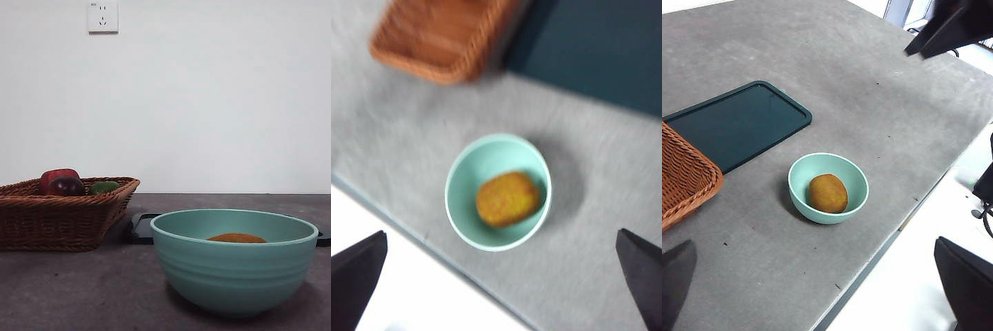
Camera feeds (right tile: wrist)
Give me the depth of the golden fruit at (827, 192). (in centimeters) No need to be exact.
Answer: 46
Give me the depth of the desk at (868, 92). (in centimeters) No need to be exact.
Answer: 76
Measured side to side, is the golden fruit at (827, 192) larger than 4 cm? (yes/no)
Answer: yes
